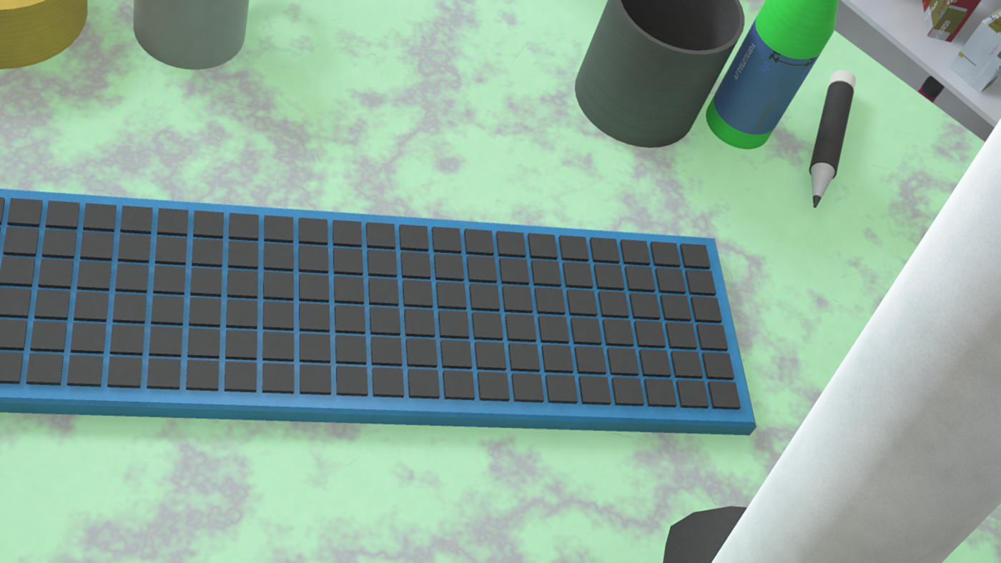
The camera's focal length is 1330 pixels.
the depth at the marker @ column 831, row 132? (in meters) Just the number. 0.880
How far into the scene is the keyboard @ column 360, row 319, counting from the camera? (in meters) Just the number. 0.711
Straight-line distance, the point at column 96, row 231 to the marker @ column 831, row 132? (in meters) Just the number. 0.474
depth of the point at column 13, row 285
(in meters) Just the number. 0.677
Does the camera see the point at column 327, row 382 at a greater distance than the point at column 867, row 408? yep
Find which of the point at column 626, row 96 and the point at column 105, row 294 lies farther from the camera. point at column 626, row 96
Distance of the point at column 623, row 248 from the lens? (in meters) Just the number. 0.783
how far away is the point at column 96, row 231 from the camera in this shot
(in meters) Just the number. 0.707
